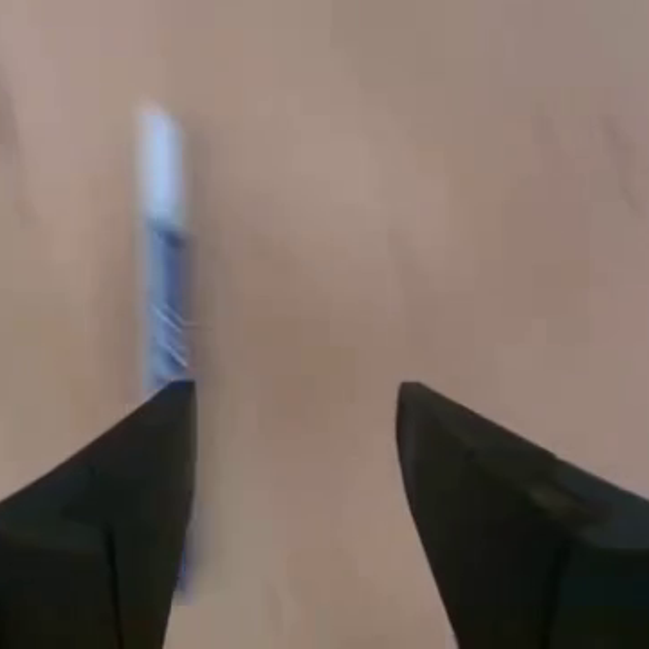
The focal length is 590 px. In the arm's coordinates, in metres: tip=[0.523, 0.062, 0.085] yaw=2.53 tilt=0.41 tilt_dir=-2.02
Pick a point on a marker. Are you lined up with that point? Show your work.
Marker: at (163, 271)
Spot straight below the gripper: (296, 399)
Offset right in the image ≈ -0.038 m
Offset up in the image ≈ 0.037 m
Image right, in the arm's axes = (cos(yaw), sin(yaw)) = (cos(2.53), sin(2.53)) = (-0.819, 0.574)
Image up, in the arm's axes = (-sin(yaw), cos(yaw)) = (-0.574, -0.819)
Move = offset right × image right + offset up × image up = -0.038 × (-0.819, 0.574) + 0.037 × (-0.574, -0.819) = (0.010, -0.052) m
Goal = tip + move = (0.523, 0.062) + (0.010, -0.052) = (0.533, 0.010) m
Length of the move = √(0.010² + (-0.052)²) = 0.053 m
Lined up (within 0.02 m)? 0.053 ≥ 0.02, so no
